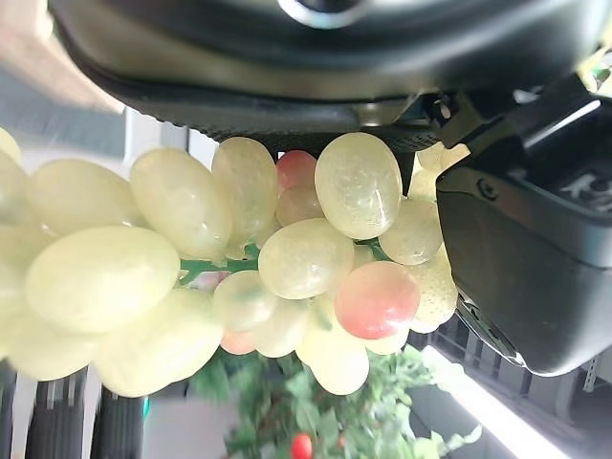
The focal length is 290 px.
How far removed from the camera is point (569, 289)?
55mm

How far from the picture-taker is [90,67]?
51mm

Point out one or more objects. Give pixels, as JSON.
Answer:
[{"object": "grapes", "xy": [221, 259]}]

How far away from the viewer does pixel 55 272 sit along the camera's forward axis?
2.54 inches

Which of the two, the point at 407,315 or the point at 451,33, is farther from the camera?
the point at 407,315

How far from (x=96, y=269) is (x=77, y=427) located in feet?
0.210

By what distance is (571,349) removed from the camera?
61 millimetres

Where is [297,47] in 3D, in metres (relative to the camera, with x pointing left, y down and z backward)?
(0.004, -0.032, -0.048)

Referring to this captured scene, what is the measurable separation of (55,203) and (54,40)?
0.560 meters

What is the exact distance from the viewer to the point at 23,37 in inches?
15.94

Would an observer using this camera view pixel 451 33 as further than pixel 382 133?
No

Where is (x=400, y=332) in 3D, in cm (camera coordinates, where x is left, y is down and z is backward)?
(-2.4, 2.7, -8.7)

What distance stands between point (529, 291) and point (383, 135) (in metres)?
0.048

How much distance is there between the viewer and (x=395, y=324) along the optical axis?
0.080 meters

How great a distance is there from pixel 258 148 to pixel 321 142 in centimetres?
1.9

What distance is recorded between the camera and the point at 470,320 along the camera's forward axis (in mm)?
92

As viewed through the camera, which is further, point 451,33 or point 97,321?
point 97,321

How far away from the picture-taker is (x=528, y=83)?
0.050 metres
